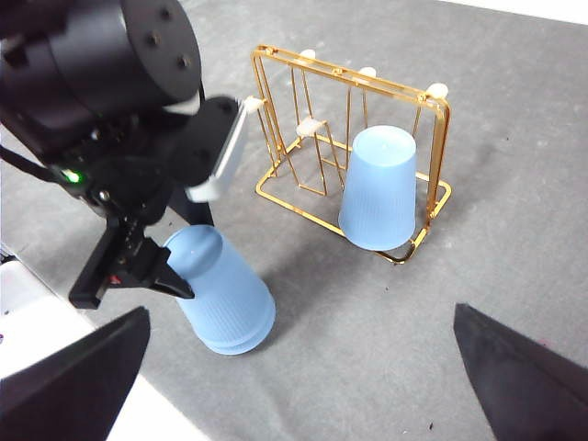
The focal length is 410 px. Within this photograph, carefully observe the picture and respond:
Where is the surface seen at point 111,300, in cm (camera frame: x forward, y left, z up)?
(50.2, 22.9, -9.9)

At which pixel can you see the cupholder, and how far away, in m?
(441, 138), 0.375 m

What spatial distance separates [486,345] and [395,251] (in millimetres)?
377

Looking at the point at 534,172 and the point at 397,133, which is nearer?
the point at 397,133

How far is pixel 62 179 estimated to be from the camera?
0.749 ft

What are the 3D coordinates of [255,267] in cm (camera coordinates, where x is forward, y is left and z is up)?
(49.5, 5.5, -5.8)

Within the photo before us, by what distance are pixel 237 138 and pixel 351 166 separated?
0.17 meters

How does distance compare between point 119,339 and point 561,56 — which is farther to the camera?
point 561,56

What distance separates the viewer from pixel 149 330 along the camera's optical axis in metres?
0.12

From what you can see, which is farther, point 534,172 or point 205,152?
point 534,172

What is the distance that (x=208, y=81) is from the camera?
744mm

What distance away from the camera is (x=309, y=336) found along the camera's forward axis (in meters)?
0.43

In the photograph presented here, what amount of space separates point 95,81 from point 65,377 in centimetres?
13.9

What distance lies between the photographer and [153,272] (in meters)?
0.29

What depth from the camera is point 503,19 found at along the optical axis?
27.48 inches

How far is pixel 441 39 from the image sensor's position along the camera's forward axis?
0.70 meters

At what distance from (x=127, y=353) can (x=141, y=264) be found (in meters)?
0.18

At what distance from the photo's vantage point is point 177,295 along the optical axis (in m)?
0.33
